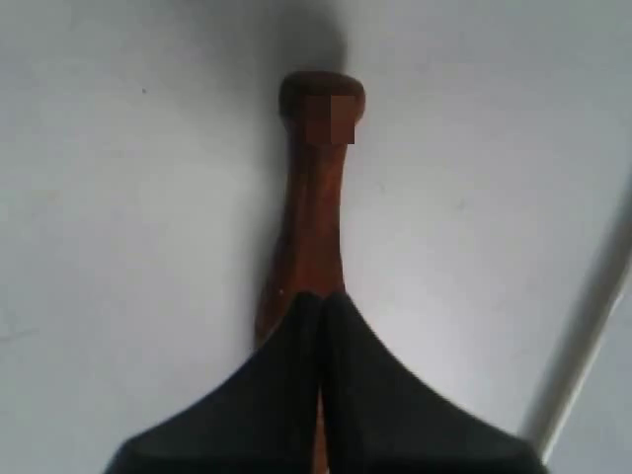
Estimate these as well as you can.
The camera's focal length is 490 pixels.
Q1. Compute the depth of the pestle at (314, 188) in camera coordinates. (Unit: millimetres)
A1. 136 mm

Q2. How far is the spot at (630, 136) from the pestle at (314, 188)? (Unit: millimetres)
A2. 103 mm

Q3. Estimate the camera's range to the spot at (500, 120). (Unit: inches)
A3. 5.9 in

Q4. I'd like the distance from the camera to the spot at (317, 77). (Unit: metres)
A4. 0.126 m

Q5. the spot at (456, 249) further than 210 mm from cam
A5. no

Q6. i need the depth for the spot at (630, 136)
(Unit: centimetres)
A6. 15.5 cm

